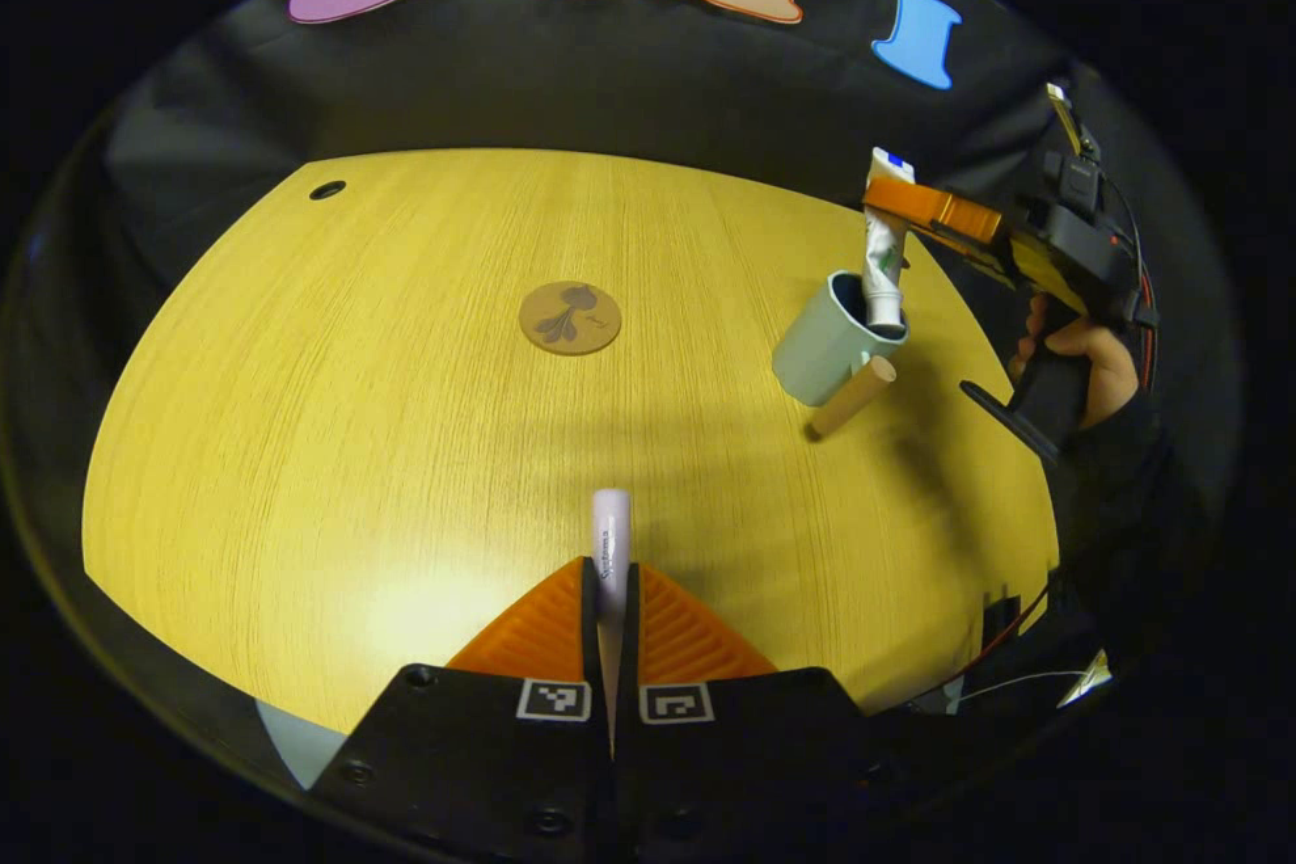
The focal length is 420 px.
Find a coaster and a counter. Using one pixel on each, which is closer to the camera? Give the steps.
Coaster: at (570, 317), depth ≈ 33.9 cm
Counter: at (329, 445), depth ≈ 24.4 cm
Depths: 24.4 < 33.9
Closer to the camera: counter
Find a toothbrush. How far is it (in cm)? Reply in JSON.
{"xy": [611, 532], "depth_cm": 14.3}
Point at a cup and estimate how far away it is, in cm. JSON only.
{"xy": [834, 340], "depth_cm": 28.3}
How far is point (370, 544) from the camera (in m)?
0.218
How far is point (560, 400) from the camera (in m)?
0.299
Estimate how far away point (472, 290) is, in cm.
34.4
